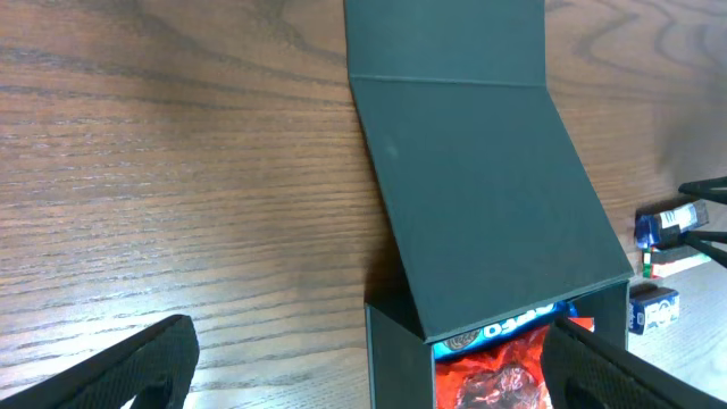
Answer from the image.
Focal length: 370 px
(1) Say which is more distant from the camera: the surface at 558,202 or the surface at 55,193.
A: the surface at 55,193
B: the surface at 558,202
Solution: B: the surface at 558,202
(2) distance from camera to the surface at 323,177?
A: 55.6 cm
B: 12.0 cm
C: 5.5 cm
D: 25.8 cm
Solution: D: 25.8 cm
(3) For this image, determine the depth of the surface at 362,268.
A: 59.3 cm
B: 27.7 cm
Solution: B: 27.7 cm
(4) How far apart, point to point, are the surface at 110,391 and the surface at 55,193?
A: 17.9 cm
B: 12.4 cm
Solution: A: 17.9 cm
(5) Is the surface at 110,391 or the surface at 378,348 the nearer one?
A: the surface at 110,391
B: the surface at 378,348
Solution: A: the surface at 110,391
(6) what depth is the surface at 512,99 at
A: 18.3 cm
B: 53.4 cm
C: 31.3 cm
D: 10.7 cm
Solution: C: 31.3 cm
